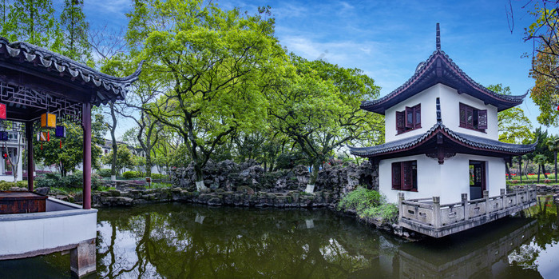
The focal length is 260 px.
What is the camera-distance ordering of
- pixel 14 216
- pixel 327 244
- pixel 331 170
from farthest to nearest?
pixel 331 170 > pixel 327 244 > pixel 14 216

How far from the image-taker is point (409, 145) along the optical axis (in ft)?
28.5

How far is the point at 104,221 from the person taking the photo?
1067 cm

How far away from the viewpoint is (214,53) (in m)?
13.8

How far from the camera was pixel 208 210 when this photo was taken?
13.9 m

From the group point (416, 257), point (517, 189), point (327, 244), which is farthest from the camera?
point (517, 189)

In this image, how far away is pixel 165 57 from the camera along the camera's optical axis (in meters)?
13.3

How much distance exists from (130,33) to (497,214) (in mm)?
19240

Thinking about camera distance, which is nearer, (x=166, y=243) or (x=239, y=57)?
(x=166, y=243)

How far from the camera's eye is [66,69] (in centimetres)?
462

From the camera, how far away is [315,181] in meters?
16.7

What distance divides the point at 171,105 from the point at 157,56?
850cm

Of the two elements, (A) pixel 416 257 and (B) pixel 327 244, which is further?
(B) pixel 327 244

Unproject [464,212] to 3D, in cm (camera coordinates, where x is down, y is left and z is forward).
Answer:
(214, -543, 772)

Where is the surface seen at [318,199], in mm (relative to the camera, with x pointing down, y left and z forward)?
(3529, -2282, 15477)

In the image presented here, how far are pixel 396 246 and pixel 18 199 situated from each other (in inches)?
364

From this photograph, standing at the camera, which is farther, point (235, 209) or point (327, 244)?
point (235, 209)

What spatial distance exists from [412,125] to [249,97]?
8.63 meters

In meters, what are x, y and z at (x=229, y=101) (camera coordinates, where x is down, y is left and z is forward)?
(-2.13, 2.83, 14.89)

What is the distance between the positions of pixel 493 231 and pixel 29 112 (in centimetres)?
1492

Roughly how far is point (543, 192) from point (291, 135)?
2062 centimetres

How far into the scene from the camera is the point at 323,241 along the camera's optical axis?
841cm

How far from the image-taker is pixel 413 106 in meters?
10.8
